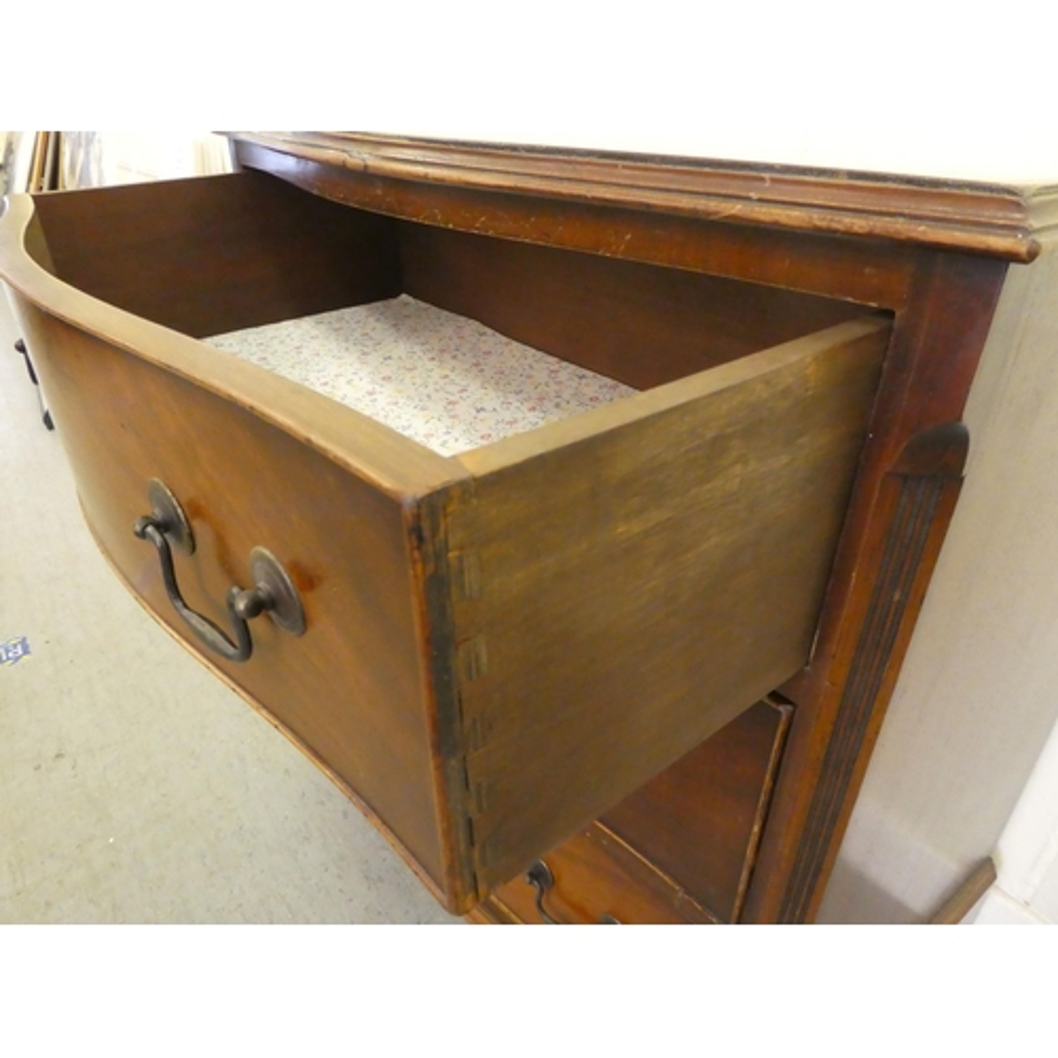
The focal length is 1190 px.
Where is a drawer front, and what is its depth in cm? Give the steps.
Location: (305, 534)
Edges: (26, 305), (453, 885)
Apparent size = √((453 - 26)² + (885 - 305)²) = 720 px
Actual size ≈ 43.4 cm
Distance = focal length × actual size / apparent size = 1190 × 43.4 / 720 = 71.7 cm
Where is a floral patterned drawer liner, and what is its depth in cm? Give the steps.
Location: (426, 371)
Edges: (214, 337), (633, 392)
Apparent size = √((633 - 214)² + (392 - 337)²) = 423 px
Actual size ≈ 37.5 cm
Distance = focal length × actual size / apparent size = 1190 × 37.5 / 423 = 105.5 cm
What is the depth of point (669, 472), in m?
0.666
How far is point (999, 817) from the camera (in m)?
1.203
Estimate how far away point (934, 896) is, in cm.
119.0
